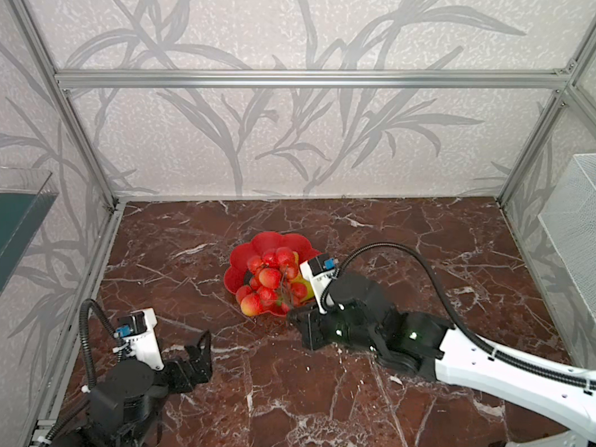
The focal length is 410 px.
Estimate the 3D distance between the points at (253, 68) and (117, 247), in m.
0.59
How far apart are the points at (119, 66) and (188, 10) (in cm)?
21.6
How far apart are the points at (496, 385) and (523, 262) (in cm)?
74.3
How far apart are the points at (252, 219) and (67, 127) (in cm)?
52.7
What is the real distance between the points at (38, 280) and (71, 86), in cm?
45.5
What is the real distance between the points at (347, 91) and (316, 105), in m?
0.08
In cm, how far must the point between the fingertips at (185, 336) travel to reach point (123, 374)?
20.5
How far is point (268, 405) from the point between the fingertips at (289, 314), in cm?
23.9
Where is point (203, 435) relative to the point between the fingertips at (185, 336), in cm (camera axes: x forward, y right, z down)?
10.6, 0.9, 22.3
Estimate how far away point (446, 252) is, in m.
1.12
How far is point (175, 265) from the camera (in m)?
1.09
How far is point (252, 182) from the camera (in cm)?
124.0
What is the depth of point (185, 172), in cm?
120.4
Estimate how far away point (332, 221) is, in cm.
118.5
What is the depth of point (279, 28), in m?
0.90
